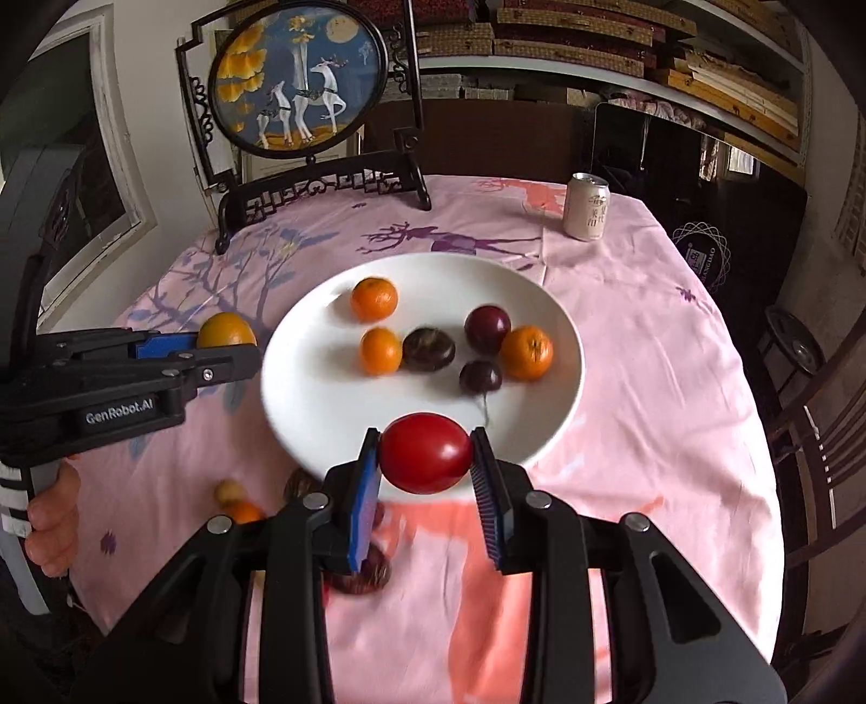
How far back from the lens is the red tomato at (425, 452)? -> 10.4 cm
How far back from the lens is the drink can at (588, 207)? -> 38.5 cm
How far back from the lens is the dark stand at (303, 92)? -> 39.2 cm
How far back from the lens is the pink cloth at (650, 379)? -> 24.6 cm
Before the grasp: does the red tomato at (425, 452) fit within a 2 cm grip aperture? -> No
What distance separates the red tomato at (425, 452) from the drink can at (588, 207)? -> 42.4 cm
